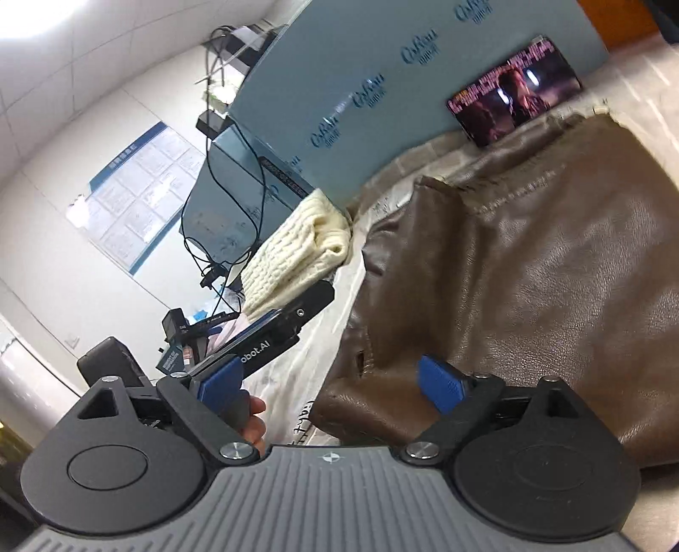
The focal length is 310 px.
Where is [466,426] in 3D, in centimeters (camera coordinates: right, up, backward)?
(3.1, -3.3, -6.3)

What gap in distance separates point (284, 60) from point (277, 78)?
28 mm

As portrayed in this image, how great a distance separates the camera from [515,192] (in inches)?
7.58

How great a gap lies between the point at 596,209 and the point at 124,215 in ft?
8.274

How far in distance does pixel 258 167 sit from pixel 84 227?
2.093m

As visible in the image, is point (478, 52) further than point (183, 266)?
No

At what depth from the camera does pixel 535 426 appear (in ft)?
0.181

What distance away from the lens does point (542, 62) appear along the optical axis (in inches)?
8.59

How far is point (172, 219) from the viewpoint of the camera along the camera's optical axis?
2.163 m

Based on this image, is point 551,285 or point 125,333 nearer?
point 551,285

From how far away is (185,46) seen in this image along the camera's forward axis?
94.92 inches

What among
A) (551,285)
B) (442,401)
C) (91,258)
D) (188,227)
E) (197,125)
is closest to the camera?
(442,401)

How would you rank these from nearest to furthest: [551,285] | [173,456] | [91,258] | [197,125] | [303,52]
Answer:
[173,456] → [551,285] → [303,52] → [197,125] → [91,258]

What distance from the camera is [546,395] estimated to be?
68 mm

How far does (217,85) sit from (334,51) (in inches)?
10.75

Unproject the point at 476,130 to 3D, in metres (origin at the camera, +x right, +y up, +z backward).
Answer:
(0.167, 0.173, -0.304)

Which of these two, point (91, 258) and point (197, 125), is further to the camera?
point (91, 258)

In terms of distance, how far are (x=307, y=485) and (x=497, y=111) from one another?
14.72 inches

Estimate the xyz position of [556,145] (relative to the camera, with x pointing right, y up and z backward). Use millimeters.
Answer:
(169, 102, -176)

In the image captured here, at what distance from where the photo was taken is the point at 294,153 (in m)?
0.423

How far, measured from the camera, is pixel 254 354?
0.195m

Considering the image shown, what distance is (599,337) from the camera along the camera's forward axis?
0.096 meters

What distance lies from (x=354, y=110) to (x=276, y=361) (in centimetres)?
32.4
